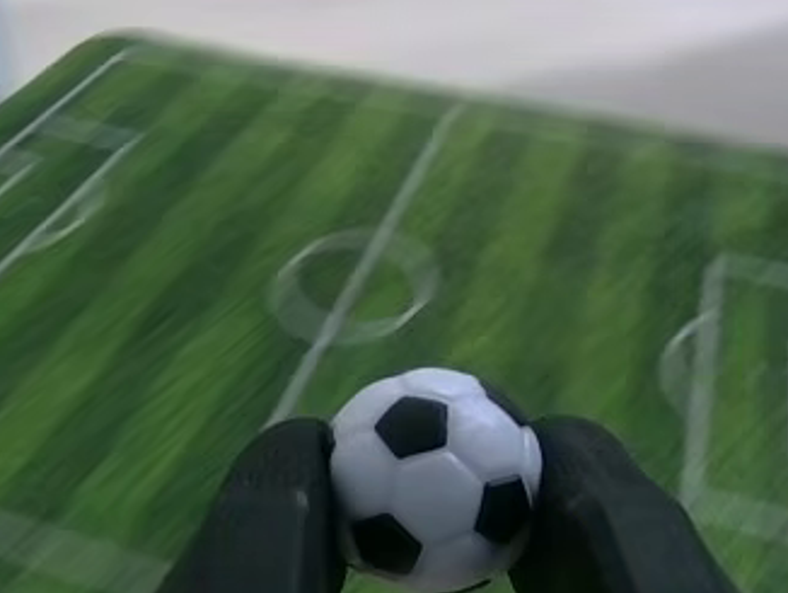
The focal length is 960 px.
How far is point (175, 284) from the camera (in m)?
0.218
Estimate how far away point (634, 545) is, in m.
0.072
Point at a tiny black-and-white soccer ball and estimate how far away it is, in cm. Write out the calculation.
Position in the image: (429, 478)
Endpoints: (417, 368), (461, 592)
Size in pixels = √((461 - 417)² + (592 - 368)²) = 228 px
True size ≈ 2.2 cm
Depth = focal length × true size / size in pixels = 960 × 2.2 / 228 = 9.3 cm
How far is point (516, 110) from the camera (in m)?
0.277
